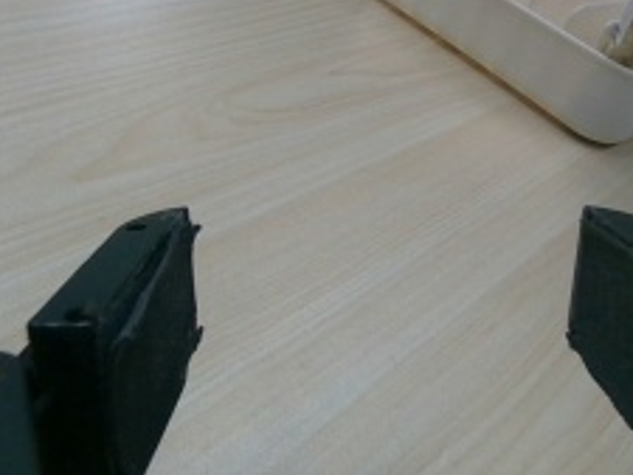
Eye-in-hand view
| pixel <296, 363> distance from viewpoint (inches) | 7.9 |
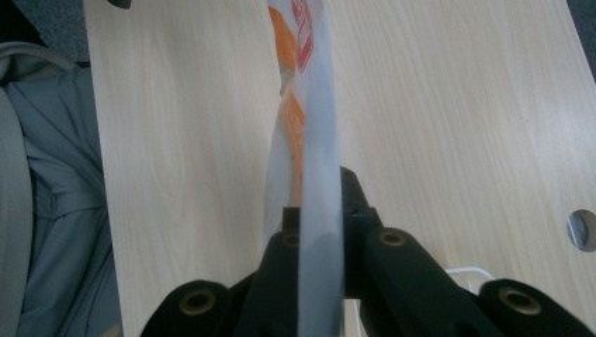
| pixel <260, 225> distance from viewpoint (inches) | 12.2 |
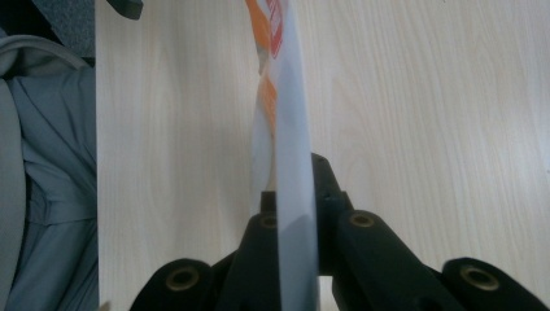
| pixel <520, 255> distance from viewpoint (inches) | 11.9 |
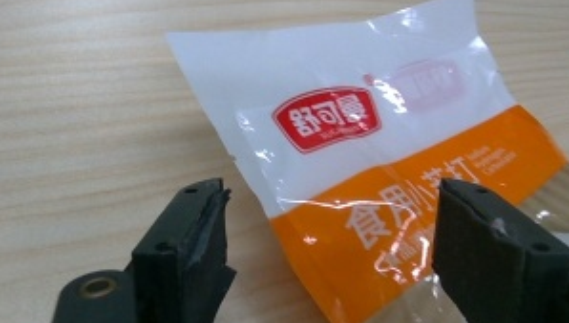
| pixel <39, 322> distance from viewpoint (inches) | 4.1 |
